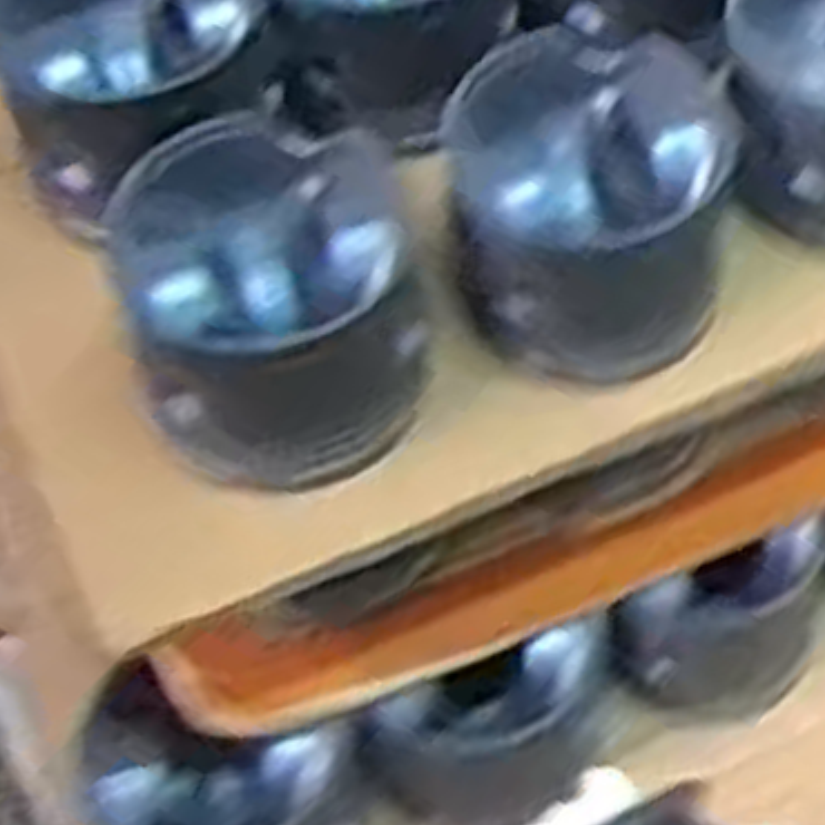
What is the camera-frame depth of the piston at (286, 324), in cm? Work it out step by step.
Edges: (264, 113), (264, 490)
Actual size across the view ≈ 11.6 cm
Apparent size = 490 - 113 = 377 px
Focal length ≈ 1770 px
Distance from the camera = focal length * actual size / apparent size = 1770 * 11.6 / 377 = 54.5 cm
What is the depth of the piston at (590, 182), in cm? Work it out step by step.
Edges: (568, 24), (571, 381)
Actual size across the view ≈ 11.7 cm
Apparent size = sqrt((571 - 568)^2 + (381 - 24)^2) = 357 px
Distance from the camera = focal length * actual size / apparent size = 1770 * 11.7 / 357 = 58.0 cm
